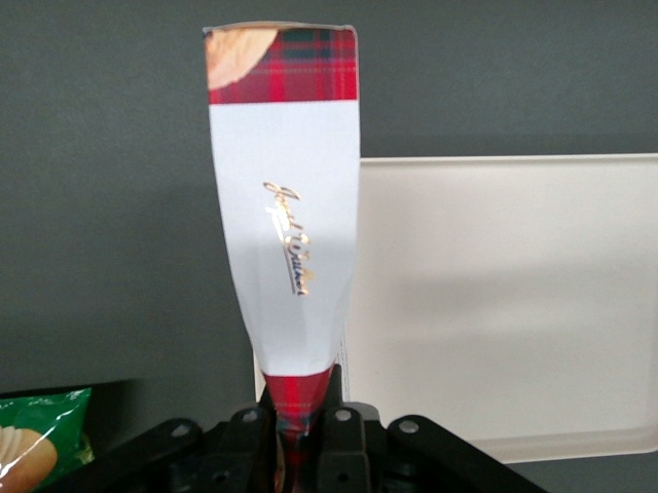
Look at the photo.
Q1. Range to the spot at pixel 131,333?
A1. Around 33.0 cm

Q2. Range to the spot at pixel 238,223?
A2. Around 11.3 cm

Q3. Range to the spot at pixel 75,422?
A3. Around 29.1 cm

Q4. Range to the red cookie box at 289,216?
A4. Around 11.3 cm

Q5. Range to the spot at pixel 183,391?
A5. Around 34.0 cm

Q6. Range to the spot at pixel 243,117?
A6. Around 10.5 cm

